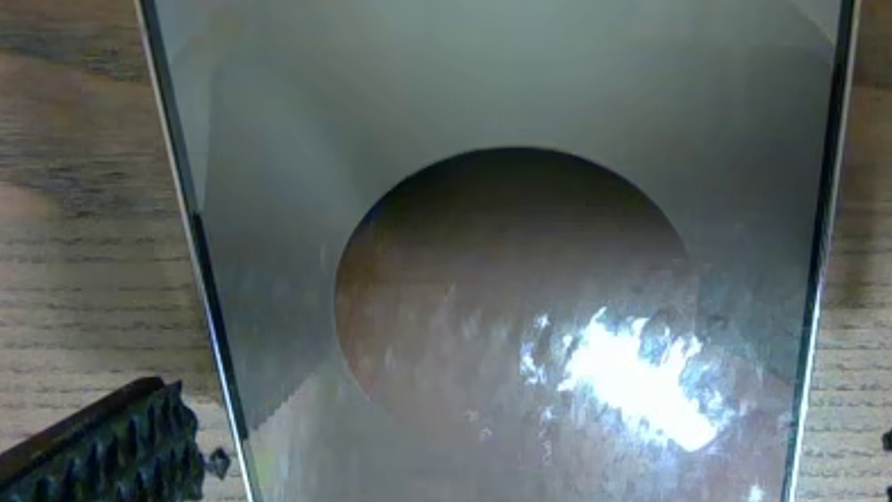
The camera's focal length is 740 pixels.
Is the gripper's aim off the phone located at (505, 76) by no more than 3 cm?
no
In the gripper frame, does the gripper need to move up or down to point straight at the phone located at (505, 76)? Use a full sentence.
In the tool frame, pointing straight at the phone located at (505, 76) requires the gripper to move up.
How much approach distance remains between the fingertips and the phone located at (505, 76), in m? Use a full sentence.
Moving straight along its axis, the tool tip reaches the level of the phone located at (505, 76) after 0.013 m.
